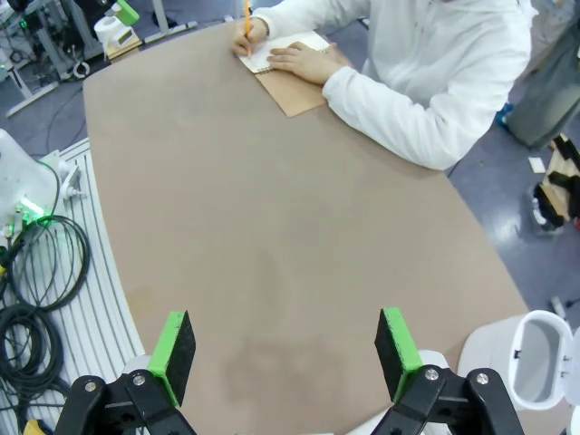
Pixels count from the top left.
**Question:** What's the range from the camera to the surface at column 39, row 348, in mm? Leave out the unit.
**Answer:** 526

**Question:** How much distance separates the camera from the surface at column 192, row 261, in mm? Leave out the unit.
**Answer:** 489

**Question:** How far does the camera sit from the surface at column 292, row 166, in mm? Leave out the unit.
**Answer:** 562

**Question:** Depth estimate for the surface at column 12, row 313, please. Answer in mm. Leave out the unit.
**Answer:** 527

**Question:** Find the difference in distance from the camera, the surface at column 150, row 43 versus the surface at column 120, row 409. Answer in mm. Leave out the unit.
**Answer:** 1992

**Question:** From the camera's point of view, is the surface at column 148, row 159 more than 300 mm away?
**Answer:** Yes.

